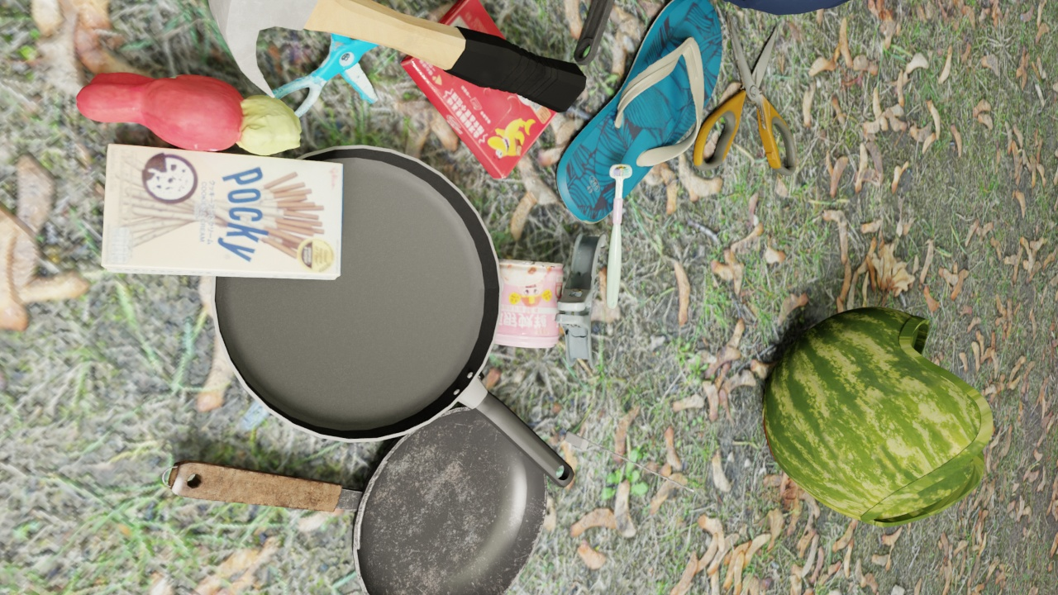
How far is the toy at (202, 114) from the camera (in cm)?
49.4
